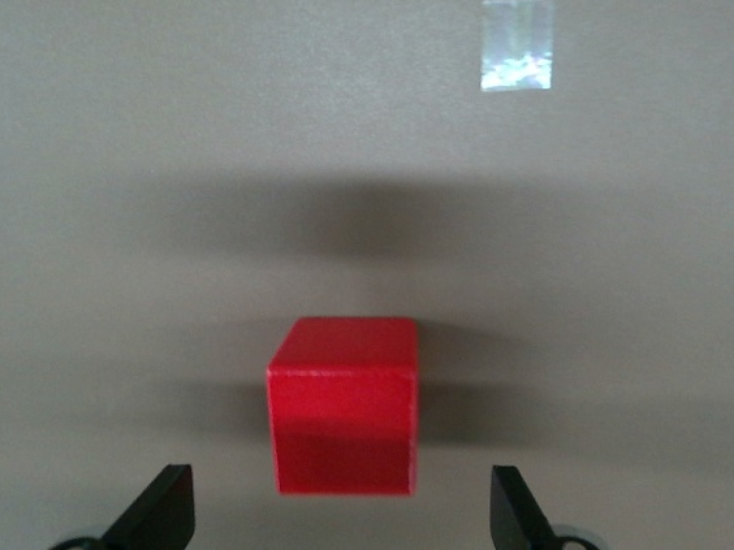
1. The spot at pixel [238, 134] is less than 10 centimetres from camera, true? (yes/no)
no
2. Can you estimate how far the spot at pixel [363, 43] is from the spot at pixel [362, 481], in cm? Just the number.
15.3
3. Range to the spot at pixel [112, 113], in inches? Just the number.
7.5
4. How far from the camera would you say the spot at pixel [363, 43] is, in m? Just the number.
0.180
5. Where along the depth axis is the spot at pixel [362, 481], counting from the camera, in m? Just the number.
0.169
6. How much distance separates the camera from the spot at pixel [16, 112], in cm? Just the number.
19.4
